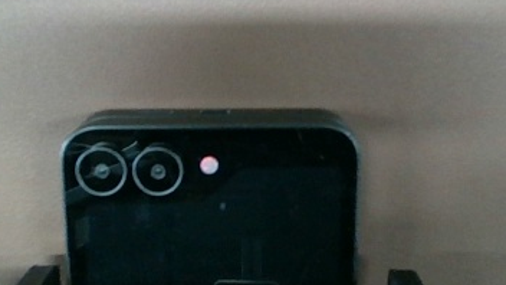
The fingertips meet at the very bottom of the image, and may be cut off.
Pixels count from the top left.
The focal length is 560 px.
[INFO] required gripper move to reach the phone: 0.002 m to the left, 0.029 m up, 0.030 m back
